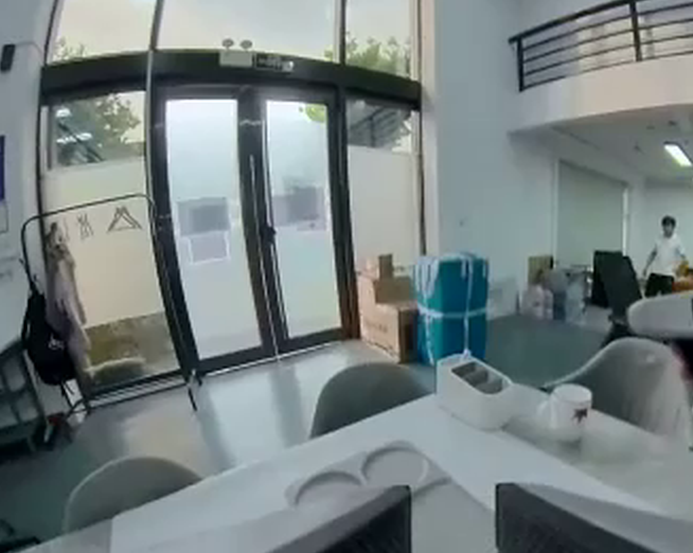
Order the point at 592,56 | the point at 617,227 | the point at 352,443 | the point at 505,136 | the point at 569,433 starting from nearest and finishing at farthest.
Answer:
the point at 569,433 < the point at 352,443 < the point at 592,56 < the point at 505,136 < the point at 617,227

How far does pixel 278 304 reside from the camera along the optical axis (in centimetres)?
295.9

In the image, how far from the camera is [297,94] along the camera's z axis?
278.6 cm

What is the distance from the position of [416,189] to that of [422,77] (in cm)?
121.3

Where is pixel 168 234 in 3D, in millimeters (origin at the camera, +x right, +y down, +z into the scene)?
(-1411, -352, 2562)

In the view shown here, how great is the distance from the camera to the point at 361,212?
3183mm

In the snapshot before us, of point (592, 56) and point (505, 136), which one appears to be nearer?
point (592, 56)

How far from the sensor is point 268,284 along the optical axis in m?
2.91

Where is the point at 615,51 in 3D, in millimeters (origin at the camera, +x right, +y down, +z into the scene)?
(2431, -2425, 2174)

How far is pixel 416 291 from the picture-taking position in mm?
2509

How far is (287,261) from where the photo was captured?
2966 mm

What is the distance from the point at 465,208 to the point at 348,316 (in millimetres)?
1696

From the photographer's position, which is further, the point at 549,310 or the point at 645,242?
the point at 645,242

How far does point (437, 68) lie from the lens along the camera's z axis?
2.96 meters

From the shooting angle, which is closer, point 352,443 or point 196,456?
point 352,443

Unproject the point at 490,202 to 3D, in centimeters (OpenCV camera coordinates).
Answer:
(160.1, -90.0, 340.6)

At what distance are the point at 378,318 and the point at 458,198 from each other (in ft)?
5.18

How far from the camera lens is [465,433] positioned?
540 mm

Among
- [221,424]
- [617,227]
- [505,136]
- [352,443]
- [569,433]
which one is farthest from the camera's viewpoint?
[617,227]

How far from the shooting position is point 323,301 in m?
3.14

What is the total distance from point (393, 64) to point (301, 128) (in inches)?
49.20

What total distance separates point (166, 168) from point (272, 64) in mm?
1189

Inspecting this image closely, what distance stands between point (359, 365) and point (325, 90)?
2792 millimetres
